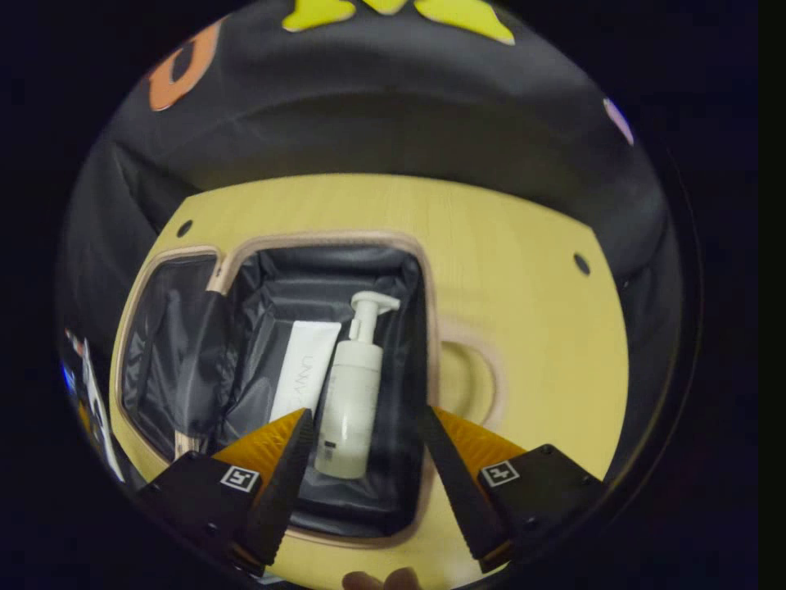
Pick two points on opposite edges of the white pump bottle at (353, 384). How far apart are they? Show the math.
Real size ≈ 4.4 cm
Edge pixels: (327, 379), (378, 389)
Size in pixels = √((378 - 327)² + (389 - 379)²) = 52 px
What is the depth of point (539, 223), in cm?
39.8
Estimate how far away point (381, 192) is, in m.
0.438
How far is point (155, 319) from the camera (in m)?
0.278
